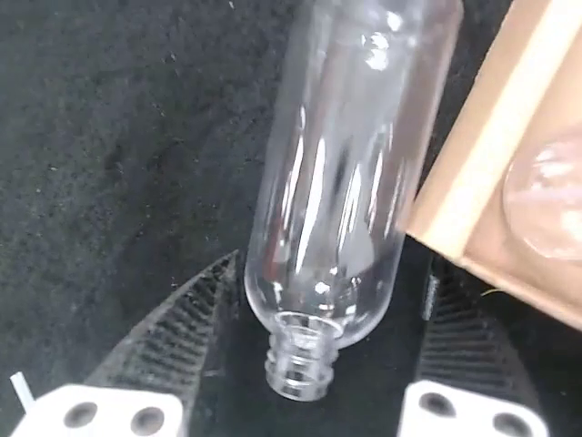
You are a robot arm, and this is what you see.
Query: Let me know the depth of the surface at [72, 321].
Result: 15.4 cm
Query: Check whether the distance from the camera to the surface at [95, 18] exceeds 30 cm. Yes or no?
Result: no
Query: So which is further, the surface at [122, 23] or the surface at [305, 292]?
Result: the surface at [122, 23]
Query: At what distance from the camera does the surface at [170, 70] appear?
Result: 14.3 cm
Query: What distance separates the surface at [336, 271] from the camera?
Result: 10.8 cm
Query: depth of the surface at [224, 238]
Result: 14.4 cm
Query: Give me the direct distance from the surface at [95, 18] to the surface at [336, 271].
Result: 12.2 cm
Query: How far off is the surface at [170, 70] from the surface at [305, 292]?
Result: 9.0 cm
